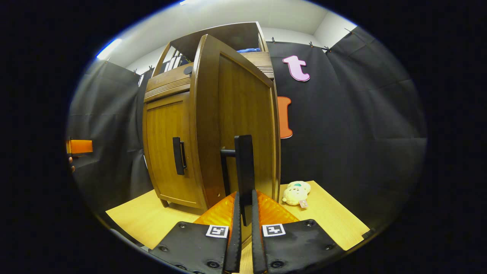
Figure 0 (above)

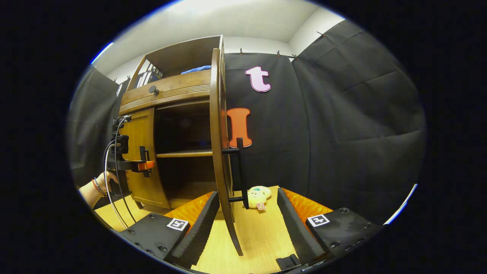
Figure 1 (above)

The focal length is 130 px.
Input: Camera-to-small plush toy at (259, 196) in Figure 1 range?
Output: The small plush toy at (259, 196) in Figure 1 sits about 64.2 cm away.
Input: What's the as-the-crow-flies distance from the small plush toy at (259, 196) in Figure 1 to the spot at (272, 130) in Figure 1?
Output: About 56.6 cm, straight-line.
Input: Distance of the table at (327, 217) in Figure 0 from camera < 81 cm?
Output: yes
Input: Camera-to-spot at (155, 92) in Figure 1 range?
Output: Roughly 38.5 cm.
